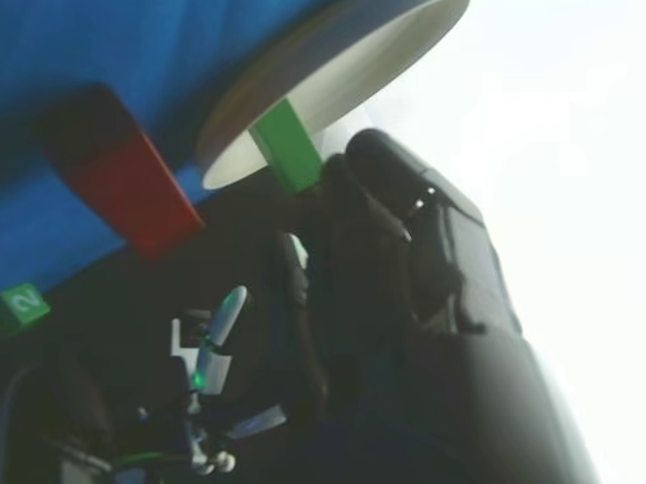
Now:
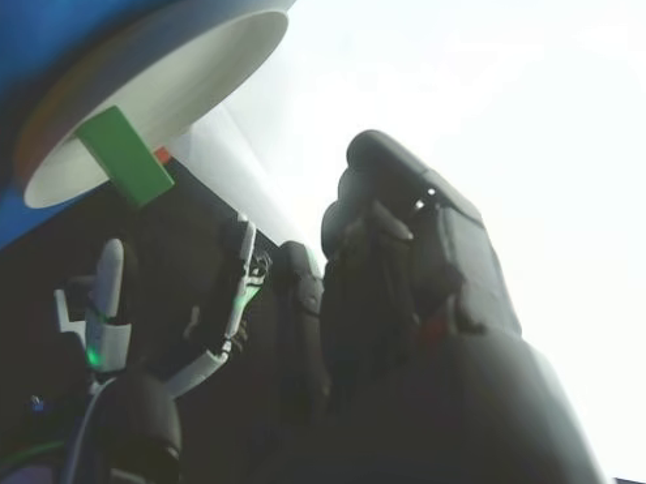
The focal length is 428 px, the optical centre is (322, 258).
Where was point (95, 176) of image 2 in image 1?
[256, 162]
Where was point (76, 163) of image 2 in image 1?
[242, 149]
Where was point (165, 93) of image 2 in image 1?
[325, 84]
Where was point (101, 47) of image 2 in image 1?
[301, 30]
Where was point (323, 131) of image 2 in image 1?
[466, 129]
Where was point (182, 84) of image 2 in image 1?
[341, 75]
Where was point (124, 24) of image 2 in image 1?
[323, 7]
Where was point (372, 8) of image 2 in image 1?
out of view
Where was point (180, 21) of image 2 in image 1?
[380, 3]
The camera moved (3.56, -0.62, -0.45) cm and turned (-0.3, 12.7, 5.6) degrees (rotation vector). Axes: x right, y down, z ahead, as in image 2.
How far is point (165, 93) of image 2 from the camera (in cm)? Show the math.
In image 1: (325, 84)
Lens distortion: small
Without the rotation = (325, 84) rotated by (0.3, -12.7, -5.6) degrees = (211, 82)
Parallax in x = 211 − 165 = 46 px
Pixels from centre = 211 − 322 = -111 px
Depth = (focal length × move right − pixels from centre × move ahead) / parallax = (428 × 3.56 − (-111) × (-0.45)) / 46 = (1523.68 − 49.95) / 46 = 1473.73 / 46 = 32.0 cm
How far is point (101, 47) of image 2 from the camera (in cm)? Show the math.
In image 1: (301, 30)
Lens distortion: small
Without the rotation = (301, 30) rotated by (0.3, -12.7, -5.6) degrees = (179, 25)
Parallax in x = 179 − 101 = 78 px
Pixels from centre = 179 − 322 = -143 px
Depth = (focal length × move right − pixels from centre × move ahead) / parallax = (428 × 3.56 − (-143) × (-0.45)) / 78 = (1523.68 − 64.35) / 78 = 1459.33 / 78 = 18.7 cm
